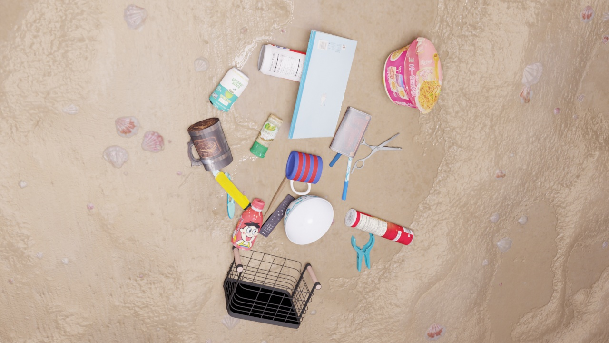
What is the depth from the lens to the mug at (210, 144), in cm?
106.6
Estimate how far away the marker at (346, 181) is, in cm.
122.2
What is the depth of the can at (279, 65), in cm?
104.2
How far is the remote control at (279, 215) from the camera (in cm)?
120.8
